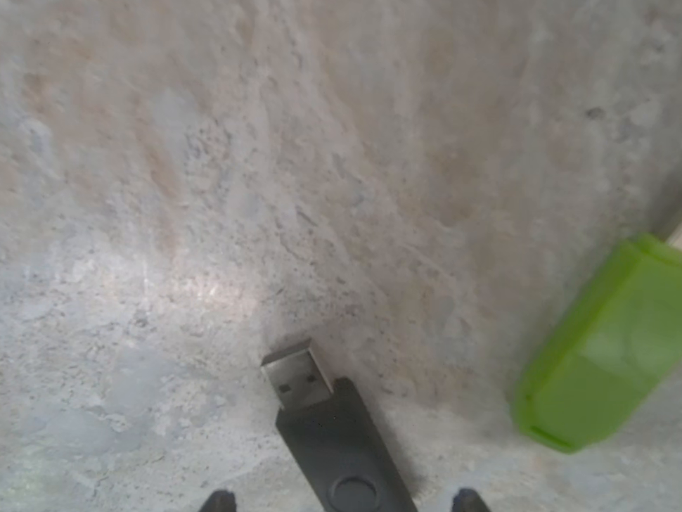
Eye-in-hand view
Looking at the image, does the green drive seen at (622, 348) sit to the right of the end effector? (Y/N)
Y
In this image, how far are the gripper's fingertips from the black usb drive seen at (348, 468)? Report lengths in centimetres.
1.3 cm
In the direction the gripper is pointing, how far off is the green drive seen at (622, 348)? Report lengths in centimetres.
0.9 cm
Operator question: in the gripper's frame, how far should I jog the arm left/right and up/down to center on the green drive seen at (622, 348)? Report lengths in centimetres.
5.2 cm right, 3.1 cm up
